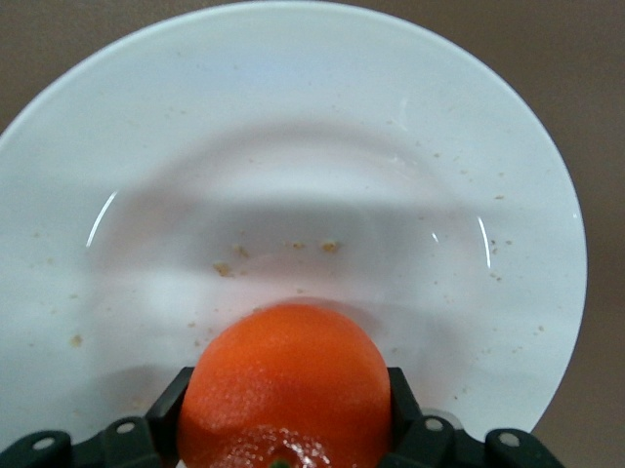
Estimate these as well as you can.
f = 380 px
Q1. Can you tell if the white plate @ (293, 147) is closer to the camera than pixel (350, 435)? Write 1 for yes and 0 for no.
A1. 0

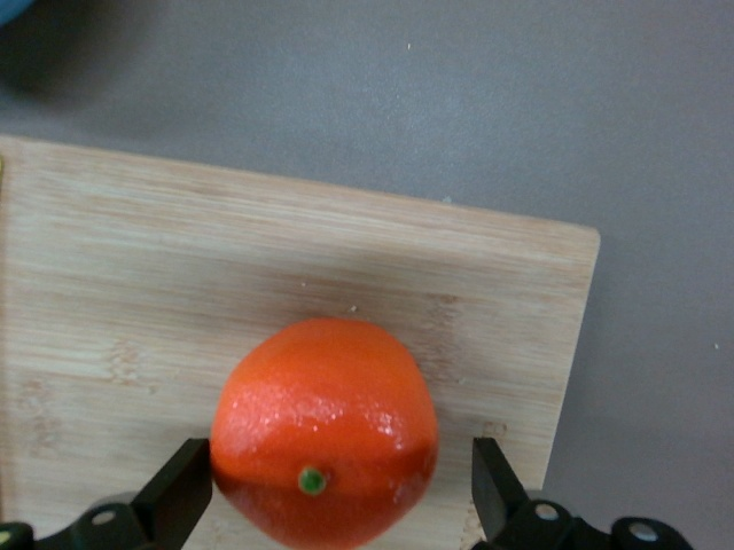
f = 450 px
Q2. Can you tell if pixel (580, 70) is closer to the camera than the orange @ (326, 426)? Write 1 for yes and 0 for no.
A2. 0

